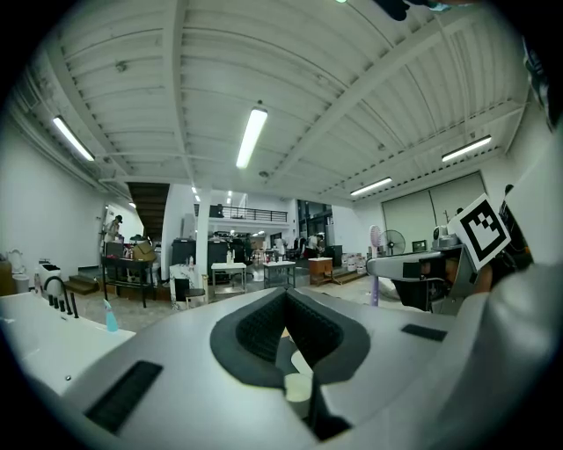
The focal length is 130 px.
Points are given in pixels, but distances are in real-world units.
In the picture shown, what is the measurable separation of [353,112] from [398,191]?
3.82m

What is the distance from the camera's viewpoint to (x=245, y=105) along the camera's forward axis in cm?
134.0

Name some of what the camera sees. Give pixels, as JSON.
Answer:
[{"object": "toothbrush", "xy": [372, 287]}]

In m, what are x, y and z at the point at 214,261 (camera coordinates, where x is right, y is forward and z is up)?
(-1.640, 2.874, -0.903)

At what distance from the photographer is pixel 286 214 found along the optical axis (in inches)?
206.56

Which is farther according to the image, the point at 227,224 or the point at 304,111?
the point at 227,224

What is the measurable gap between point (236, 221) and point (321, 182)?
327.8 cm

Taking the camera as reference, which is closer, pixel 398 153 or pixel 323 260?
pixel 398 153

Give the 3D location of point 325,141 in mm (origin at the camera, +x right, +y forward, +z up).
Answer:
(715, 2037, 1429)

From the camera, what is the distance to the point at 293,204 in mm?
5090

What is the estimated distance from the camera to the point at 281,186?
12.438 ft

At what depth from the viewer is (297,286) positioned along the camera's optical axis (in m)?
3.65

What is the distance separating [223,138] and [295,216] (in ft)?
11.95

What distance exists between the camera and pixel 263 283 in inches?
129.39

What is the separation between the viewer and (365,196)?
4.69 m

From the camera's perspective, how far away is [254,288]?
3.02m

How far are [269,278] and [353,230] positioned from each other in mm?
3984

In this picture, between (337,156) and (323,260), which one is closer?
(337,156)
